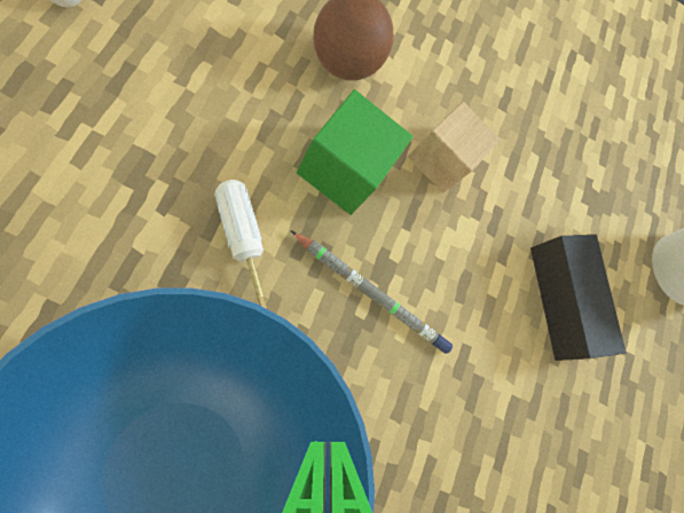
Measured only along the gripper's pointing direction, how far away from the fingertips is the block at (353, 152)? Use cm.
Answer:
17.8
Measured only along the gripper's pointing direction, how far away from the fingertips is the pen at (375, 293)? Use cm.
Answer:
17.9
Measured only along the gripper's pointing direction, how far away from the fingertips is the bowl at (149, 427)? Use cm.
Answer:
10.8
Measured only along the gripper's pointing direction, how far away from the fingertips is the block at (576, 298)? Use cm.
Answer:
19.4
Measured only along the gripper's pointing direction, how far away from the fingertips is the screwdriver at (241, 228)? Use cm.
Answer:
16.4
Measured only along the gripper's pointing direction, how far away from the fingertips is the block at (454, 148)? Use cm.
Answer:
21.5
